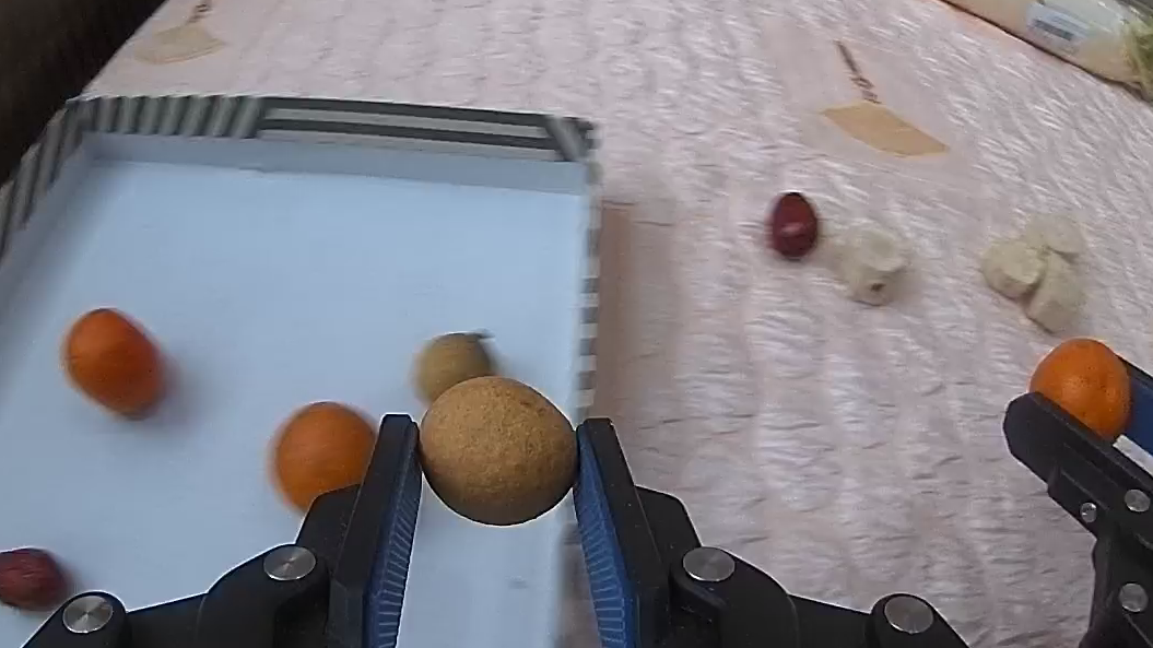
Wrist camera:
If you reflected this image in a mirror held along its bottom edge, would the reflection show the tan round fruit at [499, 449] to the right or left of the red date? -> right
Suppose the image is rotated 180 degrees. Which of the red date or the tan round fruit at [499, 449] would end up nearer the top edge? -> the red date
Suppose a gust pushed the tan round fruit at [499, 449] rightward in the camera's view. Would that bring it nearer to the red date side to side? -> no
